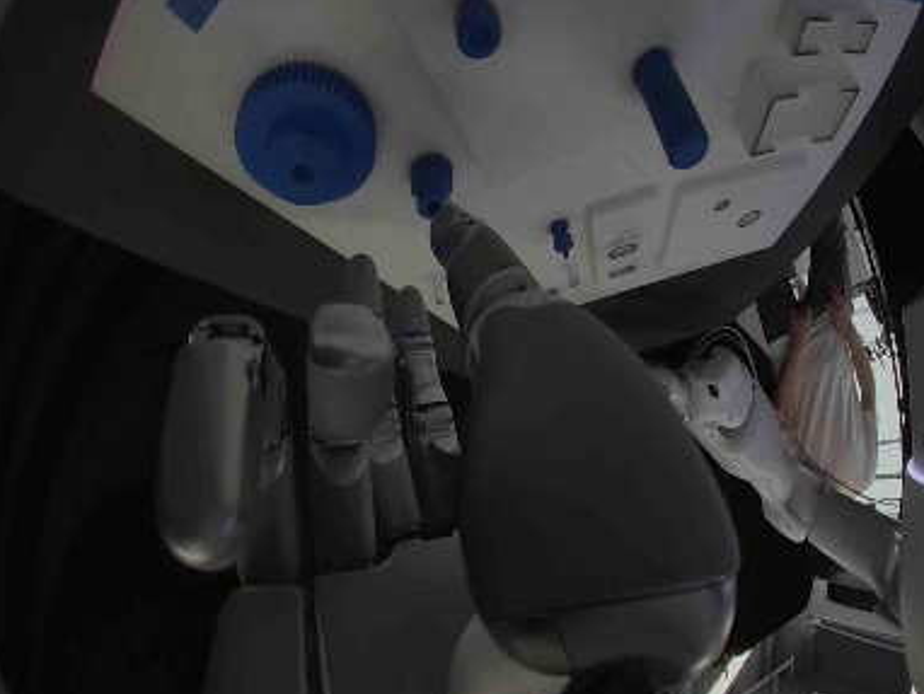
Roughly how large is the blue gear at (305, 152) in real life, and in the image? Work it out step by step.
Real size ~ 5.1 cm
Edges: (305, 61), (305, 204)
Size in the image = 204 - 61 = 143 px
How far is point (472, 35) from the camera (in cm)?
7.5
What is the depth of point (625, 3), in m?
0.079
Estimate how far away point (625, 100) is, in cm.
11.5
